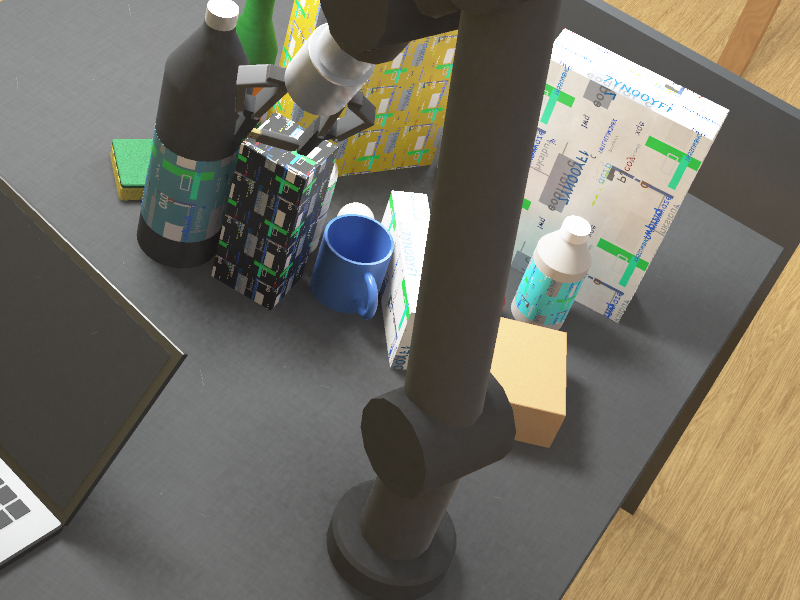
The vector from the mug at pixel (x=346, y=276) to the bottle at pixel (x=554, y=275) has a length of 0.22m.
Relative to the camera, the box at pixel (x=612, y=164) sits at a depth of 1.60m.
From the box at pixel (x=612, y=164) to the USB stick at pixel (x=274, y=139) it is 0.40m.
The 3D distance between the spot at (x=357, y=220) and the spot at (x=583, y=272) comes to 0.25m.
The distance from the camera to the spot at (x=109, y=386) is 1.34m.
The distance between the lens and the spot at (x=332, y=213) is 1.74m.
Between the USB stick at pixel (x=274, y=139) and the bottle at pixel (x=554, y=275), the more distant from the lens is the bottle.
